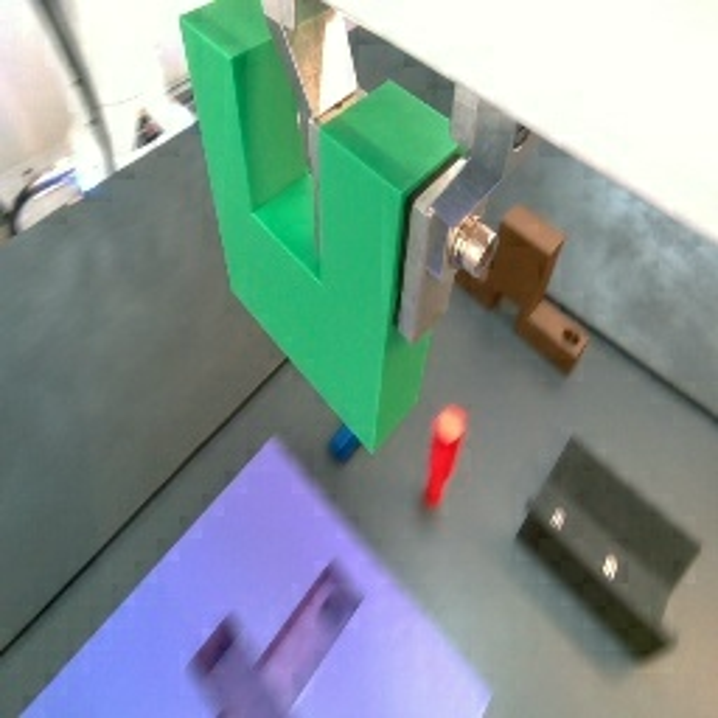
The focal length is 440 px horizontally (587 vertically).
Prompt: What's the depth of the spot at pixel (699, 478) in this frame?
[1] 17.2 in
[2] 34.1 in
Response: 1

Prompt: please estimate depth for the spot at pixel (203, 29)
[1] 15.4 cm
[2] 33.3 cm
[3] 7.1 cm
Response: 1

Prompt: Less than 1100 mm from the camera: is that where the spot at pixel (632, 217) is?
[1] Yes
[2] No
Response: 1

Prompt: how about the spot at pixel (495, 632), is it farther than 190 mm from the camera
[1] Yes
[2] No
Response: 1

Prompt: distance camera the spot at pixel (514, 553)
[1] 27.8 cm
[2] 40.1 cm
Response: 2

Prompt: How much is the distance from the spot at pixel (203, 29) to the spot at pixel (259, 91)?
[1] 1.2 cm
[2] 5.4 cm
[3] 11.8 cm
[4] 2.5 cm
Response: 4

